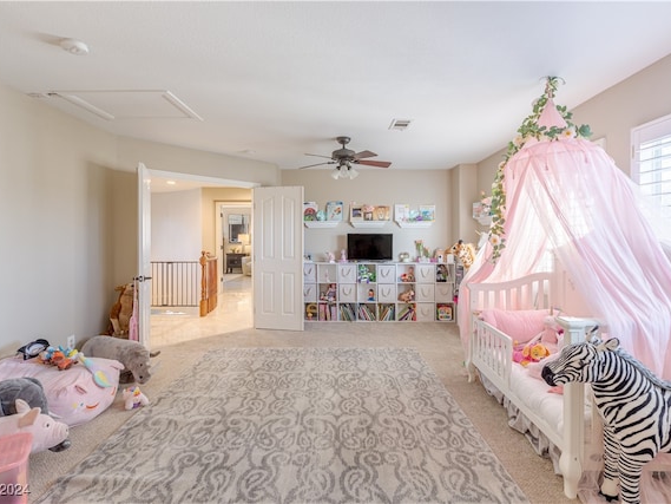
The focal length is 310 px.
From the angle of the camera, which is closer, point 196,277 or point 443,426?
point 443,426

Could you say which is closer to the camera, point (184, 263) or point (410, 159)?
point (410, 159)

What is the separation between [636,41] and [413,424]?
284 centimetres

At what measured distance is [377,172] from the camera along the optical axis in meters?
5.41

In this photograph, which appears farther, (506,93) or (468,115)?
(468,115)

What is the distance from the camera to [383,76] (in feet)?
7.45

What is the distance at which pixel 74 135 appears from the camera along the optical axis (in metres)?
3.18

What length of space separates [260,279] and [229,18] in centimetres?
358

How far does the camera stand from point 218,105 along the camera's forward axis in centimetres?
281

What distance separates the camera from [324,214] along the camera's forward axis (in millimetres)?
5434

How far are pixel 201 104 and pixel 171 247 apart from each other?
4.34 metres

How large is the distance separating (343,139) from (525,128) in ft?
6.43

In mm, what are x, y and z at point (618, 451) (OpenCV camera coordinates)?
(1327, 933, 1421)

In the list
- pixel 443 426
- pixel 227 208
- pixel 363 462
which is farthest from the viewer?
pixel 227 208

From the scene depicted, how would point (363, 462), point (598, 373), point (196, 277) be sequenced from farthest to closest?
1. point (196, 277)
2. point (363, 462)
3. point (598, 373)

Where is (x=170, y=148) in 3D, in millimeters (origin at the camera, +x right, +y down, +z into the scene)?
(-2128, -1340, 4021)

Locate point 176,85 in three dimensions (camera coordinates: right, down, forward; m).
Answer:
(-1.26, -1.31, 2.46)

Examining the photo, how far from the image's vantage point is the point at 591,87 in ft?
7.97

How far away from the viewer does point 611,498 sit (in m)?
1.51

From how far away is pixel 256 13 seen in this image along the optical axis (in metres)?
1.64

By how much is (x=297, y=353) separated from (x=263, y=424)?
145cm

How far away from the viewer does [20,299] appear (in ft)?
8.66

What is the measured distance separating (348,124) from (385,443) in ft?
9.42
